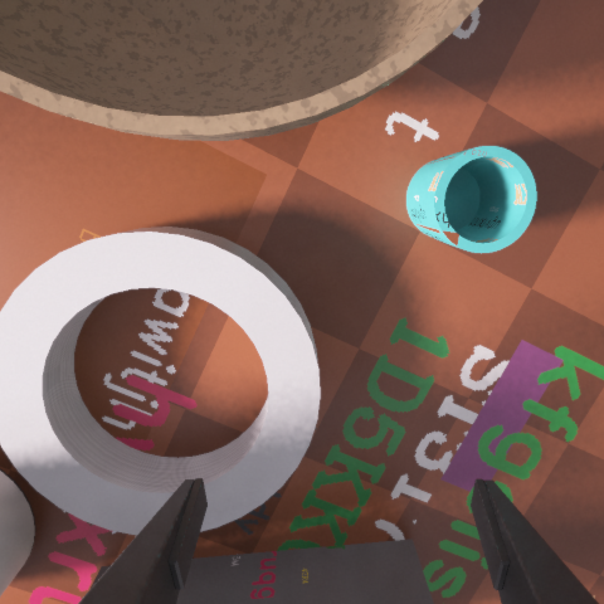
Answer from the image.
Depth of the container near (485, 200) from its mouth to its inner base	4 centimeters
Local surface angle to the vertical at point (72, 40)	37 deg
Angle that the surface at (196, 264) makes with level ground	0 deg
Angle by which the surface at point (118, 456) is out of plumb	0 deg
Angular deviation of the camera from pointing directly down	13 deg
